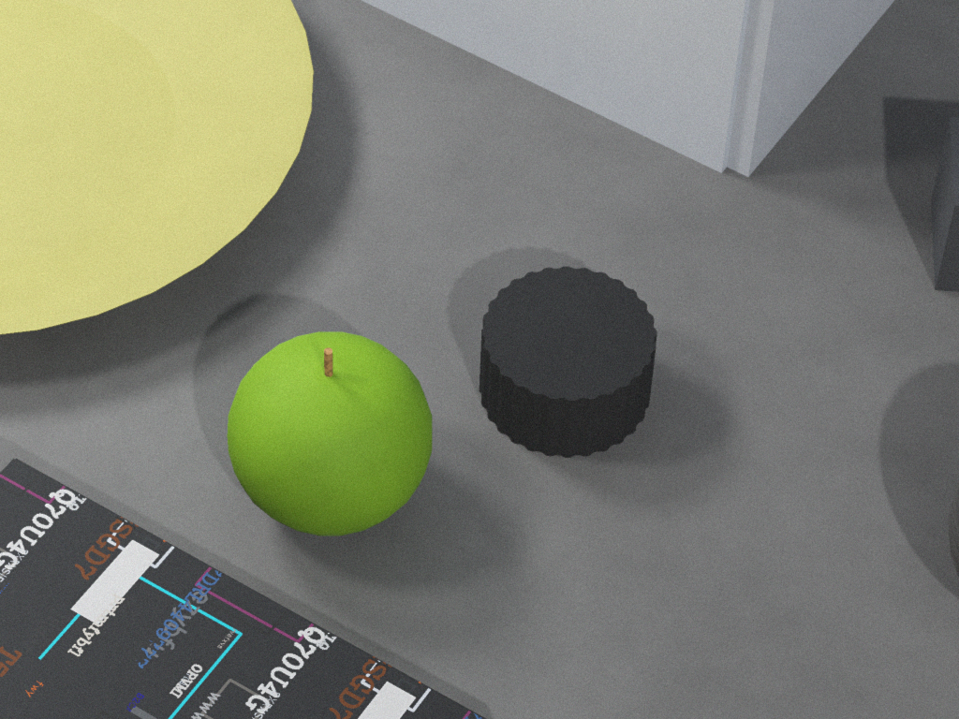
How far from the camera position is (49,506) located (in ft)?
2.611

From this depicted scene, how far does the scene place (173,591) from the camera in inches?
30.64

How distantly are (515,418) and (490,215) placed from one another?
0.314ft

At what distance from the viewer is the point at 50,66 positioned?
0.943 m

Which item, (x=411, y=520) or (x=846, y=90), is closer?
(x=411, y=520)

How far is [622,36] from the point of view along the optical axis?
0.908 meters

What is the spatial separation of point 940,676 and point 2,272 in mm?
319

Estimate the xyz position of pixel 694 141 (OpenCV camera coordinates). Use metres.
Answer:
(0.072, -0.073, 0.922)

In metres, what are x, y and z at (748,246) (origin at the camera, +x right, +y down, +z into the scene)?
(0.088, -0.037, 0.904)

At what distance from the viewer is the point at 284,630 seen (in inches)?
30.34

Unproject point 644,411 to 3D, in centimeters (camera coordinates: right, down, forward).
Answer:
(5.1, 1.6, 85.4)

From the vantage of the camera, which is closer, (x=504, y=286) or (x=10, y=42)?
(x=504, y=286)

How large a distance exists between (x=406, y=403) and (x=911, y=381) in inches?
6.78

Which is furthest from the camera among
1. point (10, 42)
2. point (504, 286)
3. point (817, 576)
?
point (10, 42)

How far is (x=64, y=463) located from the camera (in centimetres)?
84.0

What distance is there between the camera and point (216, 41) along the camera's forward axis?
94.2cm

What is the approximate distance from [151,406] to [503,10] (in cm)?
18.9

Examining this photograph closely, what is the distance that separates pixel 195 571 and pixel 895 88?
1.050ft

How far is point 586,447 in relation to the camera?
84.4cm

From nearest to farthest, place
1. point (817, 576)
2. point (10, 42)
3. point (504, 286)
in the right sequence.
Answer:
point (817, 576)
point (504, 286)
point (10, 42)

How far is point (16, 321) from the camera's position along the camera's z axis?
84.8 cm

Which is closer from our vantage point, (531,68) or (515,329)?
(515,329)

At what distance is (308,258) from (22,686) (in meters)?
0.198
